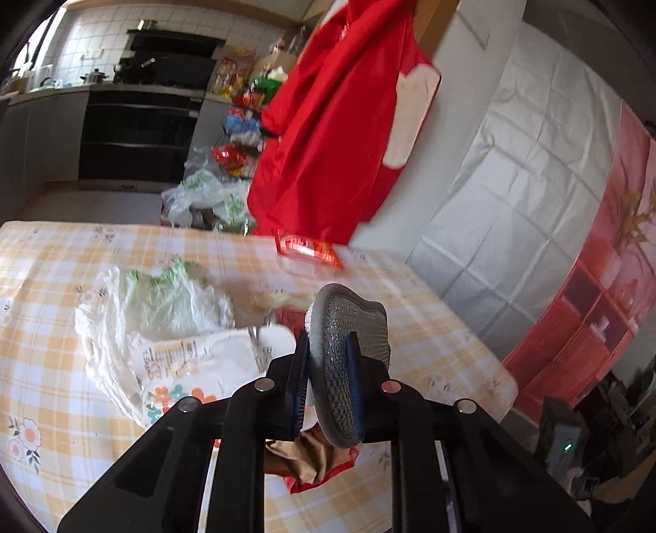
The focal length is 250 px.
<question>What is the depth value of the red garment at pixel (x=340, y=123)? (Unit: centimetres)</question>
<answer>About 47.4 cm</answer>
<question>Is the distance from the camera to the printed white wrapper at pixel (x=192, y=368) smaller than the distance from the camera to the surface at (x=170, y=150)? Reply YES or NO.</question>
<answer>YES</answer>
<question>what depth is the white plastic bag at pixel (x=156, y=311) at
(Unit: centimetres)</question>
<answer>About 22.7 cm</answer>
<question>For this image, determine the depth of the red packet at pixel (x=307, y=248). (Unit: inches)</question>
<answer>About 21.5 in</answer>
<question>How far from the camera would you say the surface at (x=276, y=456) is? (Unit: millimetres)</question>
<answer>About 177 mm</answer>
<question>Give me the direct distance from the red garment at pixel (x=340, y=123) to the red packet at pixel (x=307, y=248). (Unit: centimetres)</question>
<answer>About 28.5 cm</answer>
